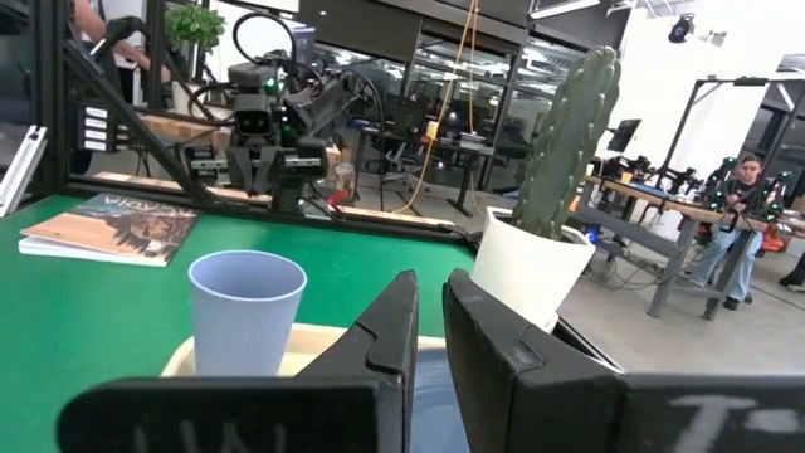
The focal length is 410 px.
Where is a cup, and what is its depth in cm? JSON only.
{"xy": [247, 283], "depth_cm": 34.2}
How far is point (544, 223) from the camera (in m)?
0.515
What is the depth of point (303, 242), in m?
0.706
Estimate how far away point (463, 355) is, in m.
0.085
